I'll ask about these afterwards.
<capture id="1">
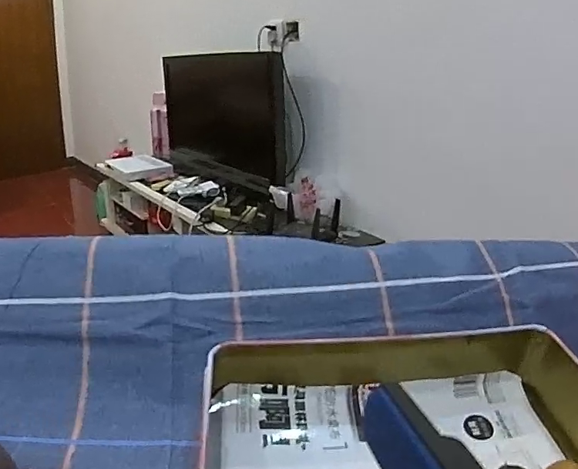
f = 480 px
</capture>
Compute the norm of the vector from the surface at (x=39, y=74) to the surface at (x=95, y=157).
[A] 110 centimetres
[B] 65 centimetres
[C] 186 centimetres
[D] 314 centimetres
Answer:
[A]
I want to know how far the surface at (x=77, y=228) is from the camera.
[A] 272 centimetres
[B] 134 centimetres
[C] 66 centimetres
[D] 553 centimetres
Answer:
[A]
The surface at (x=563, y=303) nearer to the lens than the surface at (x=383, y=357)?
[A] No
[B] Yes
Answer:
[A]
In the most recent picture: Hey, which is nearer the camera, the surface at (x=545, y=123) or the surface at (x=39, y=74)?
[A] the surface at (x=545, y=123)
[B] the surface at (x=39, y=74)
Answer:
[A]
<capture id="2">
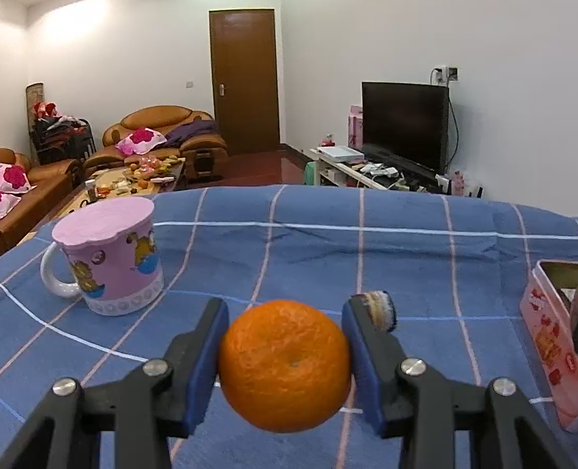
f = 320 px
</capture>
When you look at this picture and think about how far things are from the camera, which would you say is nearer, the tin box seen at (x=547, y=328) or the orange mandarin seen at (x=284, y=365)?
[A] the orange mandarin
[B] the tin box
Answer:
[A]
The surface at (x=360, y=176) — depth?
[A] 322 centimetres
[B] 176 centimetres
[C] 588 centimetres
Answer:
[B]
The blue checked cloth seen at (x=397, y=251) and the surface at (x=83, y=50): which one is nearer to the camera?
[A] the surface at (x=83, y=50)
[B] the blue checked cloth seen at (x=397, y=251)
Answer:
[B]
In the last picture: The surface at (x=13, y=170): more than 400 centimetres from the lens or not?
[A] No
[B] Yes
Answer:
[A]
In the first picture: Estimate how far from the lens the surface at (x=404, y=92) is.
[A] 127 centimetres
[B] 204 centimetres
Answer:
[A]
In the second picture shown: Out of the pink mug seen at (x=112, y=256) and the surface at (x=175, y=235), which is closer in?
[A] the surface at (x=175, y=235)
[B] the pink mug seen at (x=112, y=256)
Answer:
[B]
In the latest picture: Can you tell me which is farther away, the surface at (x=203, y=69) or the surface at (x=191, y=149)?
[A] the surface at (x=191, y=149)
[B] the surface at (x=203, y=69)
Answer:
[B]
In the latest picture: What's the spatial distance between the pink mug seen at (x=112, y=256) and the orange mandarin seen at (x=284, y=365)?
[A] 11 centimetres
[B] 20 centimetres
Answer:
[B]
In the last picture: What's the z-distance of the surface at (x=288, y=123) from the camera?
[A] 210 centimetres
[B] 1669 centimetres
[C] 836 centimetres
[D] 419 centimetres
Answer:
[D]
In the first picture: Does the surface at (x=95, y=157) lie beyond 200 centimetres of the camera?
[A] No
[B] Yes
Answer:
[B]
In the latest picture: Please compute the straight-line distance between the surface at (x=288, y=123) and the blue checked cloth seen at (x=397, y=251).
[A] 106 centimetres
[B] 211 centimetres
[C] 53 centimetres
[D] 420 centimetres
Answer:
[D]
